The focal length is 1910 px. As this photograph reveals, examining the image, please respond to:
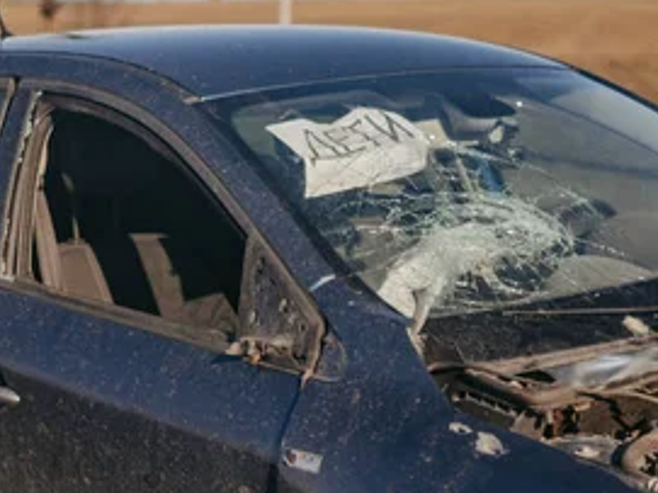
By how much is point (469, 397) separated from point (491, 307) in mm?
477

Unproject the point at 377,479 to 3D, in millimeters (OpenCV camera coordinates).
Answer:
(94, 452, 3696)

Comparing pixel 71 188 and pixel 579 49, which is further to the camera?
pixel 579 49

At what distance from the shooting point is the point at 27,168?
475 centimetres

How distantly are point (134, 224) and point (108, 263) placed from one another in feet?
0.84

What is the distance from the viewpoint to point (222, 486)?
156 inches

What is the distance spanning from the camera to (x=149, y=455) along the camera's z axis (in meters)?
4.12

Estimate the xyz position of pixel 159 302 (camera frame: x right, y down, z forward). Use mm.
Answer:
(-449, 148, 5057)

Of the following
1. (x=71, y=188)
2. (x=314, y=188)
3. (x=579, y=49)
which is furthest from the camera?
(x=579, y=49)

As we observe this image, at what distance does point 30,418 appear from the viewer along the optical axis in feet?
14.4

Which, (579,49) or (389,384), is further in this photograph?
(579,49)

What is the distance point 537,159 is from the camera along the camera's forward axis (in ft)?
16.1

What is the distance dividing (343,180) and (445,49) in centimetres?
102

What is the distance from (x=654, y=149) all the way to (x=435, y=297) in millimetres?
1308

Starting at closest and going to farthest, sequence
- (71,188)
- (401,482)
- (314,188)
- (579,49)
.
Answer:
(401,482) → (314,188) → (71,188) → (579,49)

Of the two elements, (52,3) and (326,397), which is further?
(52,3)

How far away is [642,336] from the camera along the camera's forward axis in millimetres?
4142

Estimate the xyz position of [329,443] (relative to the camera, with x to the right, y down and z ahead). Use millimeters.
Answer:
(0, 393, 3805)

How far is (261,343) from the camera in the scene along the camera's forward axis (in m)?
4.01

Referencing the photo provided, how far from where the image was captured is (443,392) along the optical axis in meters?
3.79

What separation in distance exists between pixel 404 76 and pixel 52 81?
91 centimetres

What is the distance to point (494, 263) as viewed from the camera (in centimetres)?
441

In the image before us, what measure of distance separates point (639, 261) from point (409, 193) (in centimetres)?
59
